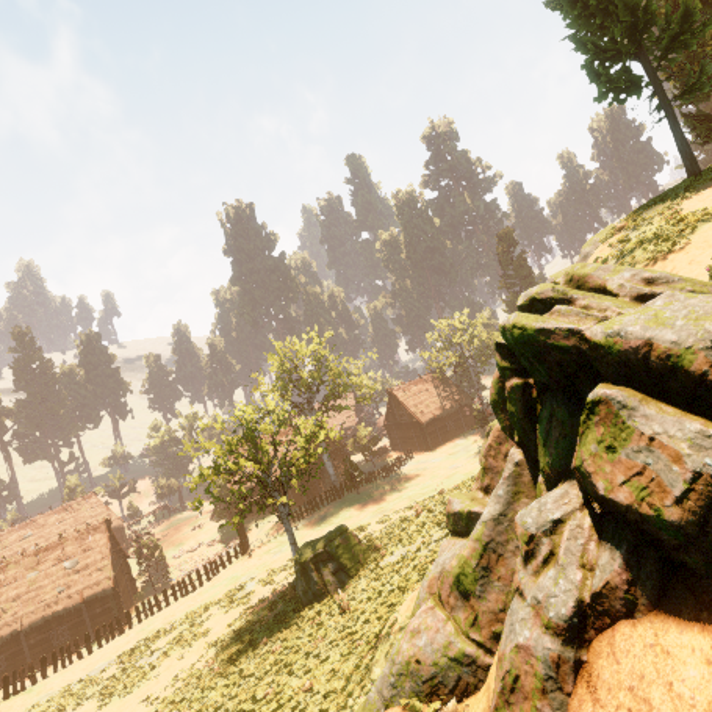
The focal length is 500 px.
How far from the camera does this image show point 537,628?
553 centimetres

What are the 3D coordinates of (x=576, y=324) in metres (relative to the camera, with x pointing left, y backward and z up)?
(-2.74, -5.92, 0.40)

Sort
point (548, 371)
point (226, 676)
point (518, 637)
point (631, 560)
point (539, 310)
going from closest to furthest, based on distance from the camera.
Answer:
point (631, 560) → point (518, 637) → point (548, 371) → point (539, 310) → point (226, 676)

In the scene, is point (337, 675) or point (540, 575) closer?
point (540, 575)

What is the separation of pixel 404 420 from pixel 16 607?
127 ft

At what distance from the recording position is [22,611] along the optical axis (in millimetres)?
42965

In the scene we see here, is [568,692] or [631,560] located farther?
[568,692]

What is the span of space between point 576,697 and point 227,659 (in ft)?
77.9

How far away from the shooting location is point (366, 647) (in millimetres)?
14307

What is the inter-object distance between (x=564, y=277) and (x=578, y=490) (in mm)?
4900

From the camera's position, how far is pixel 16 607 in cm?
4320

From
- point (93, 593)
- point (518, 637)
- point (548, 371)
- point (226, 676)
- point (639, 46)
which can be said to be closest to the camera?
point (518, 637)

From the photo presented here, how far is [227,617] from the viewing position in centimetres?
3095

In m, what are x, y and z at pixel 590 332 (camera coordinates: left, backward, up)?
(-2.71, -5.50, 0.28)

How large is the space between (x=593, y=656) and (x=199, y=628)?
31.1 metres

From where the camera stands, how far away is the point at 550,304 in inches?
305

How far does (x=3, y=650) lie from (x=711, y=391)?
170 ft

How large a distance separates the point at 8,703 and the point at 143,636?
680 cm

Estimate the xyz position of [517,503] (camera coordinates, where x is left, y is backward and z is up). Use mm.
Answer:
(-2717, -8365, -2407)

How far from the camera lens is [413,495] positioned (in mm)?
40636

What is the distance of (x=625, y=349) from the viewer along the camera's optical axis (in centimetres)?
499

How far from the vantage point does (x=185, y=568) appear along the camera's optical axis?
185 ft
